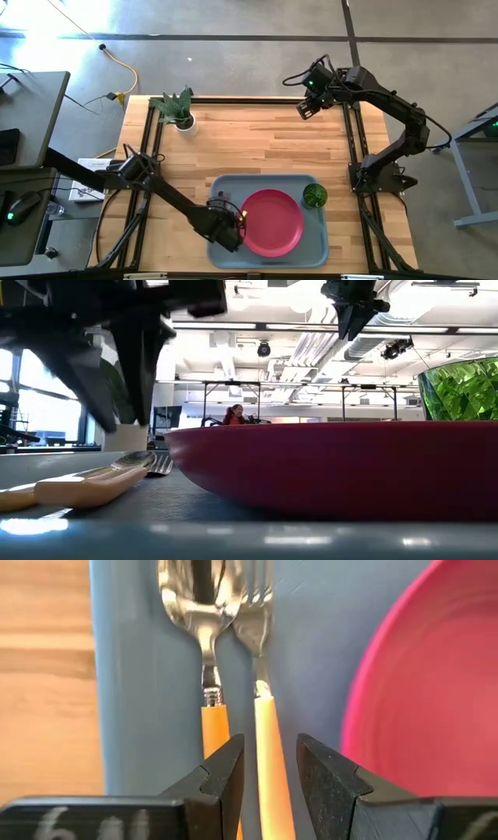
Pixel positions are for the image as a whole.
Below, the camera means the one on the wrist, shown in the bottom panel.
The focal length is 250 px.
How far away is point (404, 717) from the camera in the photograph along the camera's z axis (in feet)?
0.504

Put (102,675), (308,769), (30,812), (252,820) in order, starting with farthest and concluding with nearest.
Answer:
(252,820) > (102,675) > (308,769) > (30,812)

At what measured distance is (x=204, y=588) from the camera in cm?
12.2

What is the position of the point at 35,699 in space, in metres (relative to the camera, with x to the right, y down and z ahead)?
(-0.105, -0.001, 0.122)

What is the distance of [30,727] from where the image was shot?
12.3 centimetres

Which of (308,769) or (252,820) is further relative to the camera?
(252,820)

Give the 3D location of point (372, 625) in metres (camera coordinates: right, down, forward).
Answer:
(0.075, -0.047, 0.153)

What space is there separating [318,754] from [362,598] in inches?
4.48

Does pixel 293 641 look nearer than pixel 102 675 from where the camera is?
No

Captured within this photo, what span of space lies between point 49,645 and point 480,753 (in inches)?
10.38

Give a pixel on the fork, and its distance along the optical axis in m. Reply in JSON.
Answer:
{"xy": [264, 700], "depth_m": 0.133}

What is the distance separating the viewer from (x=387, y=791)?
60mm

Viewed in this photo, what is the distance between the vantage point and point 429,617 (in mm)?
146

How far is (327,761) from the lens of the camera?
0.078m

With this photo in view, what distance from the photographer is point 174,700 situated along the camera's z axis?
130mm

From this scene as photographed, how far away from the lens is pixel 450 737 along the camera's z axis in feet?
0.531

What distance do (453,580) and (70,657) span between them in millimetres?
210

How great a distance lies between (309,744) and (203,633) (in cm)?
7.4
